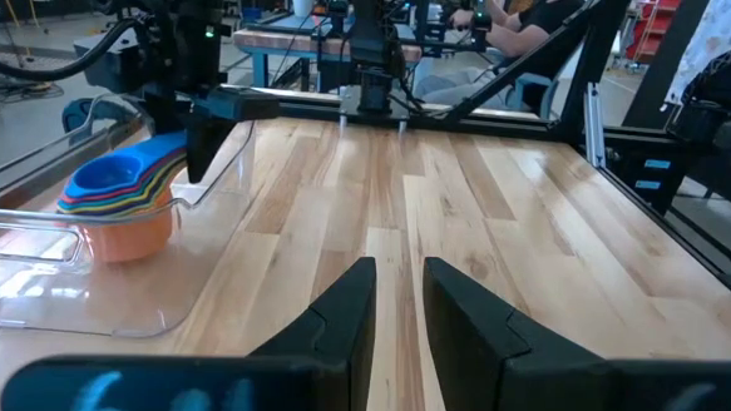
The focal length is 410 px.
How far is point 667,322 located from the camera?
1.138ft

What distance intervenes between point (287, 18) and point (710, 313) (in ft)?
6.73

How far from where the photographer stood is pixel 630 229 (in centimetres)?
48.4

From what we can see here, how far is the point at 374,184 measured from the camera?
0.53m

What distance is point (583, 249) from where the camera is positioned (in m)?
0.44

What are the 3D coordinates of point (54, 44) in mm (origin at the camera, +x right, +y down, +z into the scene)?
(-3014, -1561, 3913)

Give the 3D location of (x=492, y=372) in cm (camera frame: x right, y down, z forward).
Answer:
(2.0, 2.6, 6.3)

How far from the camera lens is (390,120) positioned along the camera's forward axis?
2.395ft

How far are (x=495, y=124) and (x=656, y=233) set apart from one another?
0.34 metres

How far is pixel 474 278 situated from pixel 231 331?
0.22 metres

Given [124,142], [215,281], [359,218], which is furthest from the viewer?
[124,142]

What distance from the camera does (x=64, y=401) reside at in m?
0.04

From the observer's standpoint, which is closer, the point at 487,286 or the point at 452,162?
the point at 487,286

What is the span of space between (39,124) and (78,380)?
126.94 inches

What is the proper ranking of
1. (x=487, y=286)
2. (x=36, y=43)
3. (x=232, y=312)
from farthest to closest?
1. (x=36, y=43)
2. (x=487, y=286)
3. (x=232, y=312)

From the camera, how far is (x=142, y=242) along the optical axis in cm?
34.5

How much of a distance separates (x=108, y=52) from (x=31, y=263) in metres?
0.20

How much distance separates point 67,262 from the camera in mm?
344

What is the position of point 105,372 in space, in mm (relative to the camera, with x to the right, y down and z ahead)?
(-22, 14, 35)

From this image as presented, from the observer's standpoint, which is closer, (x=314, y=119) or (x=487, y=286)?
(x=487, y=286)

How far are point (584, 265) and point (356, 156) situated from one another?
0.34 meters

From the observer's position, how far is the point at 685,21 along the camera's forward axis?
3.01m

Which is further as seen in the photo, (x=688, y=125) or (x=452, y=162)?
(x=688, y=125)
